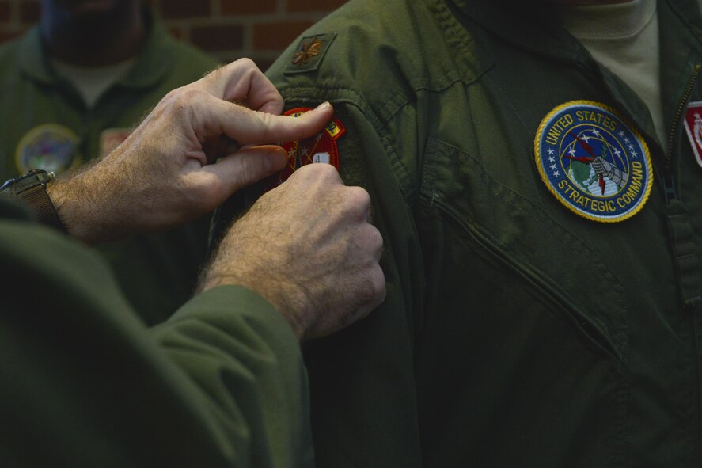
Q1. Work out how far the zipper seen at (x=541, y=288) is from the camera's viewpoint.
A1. 36.1 inches

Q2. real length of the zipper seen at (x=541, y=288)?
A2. 6.1 inches

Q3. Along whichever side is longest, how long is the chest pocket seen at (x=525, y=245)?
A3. 6.8 inches

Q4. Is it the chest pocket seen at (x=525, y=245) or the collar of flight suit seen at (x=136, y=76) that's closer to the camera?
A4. the chest pocket

